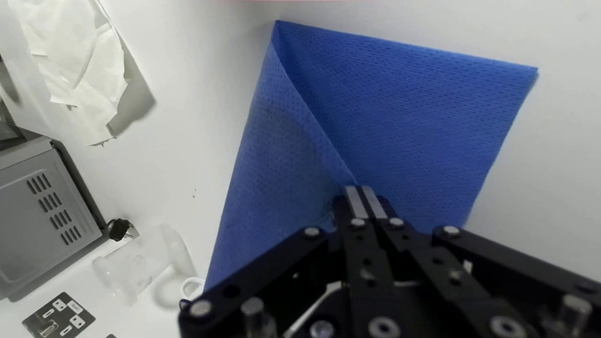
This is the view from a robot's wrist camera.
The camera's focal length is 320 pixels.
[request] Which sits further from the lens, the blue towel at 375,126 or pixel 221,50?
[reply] Pixel 221,50.
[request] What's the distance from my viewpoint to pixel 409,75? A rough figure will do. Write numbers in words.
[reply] Two hundred thirty-six millimetres.
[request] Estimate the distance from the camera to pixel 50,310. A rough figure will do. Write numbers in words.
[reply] Six hundred seventy-nine millimetres.
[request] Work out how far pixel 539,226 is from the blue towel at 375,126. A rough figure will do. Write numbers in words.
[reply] One hundred forty-three millimetres.
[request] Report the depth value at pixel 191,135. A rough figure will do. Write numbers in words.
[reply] Four hundred thirty-three millimetres.
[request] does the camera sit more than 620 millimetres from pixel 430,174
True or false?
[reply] False.
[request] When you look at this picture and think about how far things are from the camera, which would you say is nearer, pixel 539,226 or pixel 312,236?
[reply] Pixel 312,236.
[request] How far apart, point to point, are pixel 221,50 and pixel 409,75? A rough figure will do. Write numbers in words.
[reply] One hundred ninety-three millimetres.
